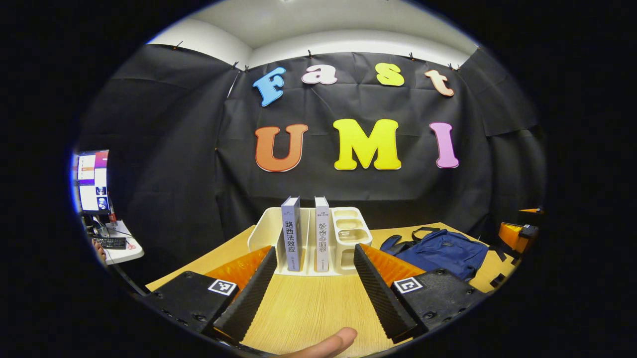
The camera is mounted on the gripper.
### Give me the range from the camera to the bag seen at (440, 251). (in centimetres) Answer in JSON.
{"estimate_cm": 29.6}

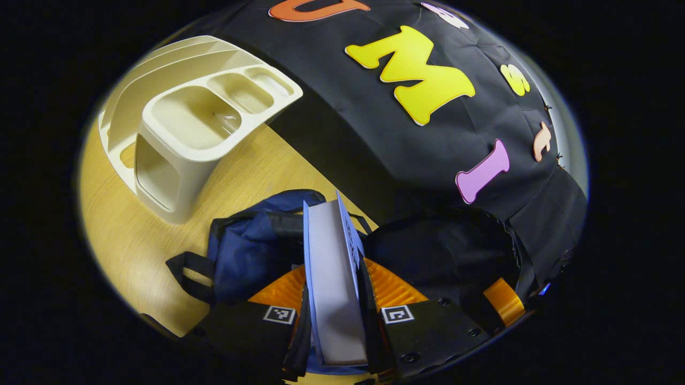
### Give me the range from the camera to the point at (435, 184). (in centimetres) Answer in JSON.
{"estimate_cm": 47.9}

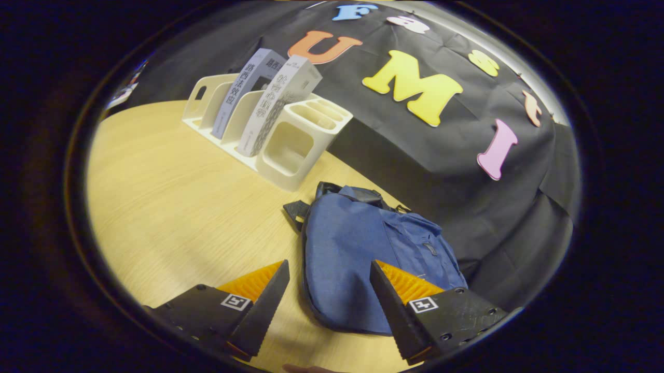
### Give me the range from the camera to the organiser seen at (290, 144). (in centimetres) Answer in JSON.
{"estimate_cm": 27.5}

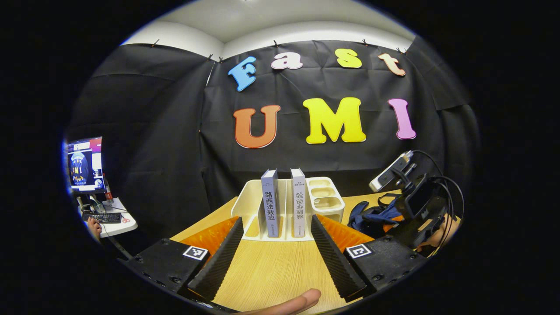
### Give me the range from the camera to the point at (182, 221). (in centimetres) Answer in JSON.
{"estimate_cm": 63.8}

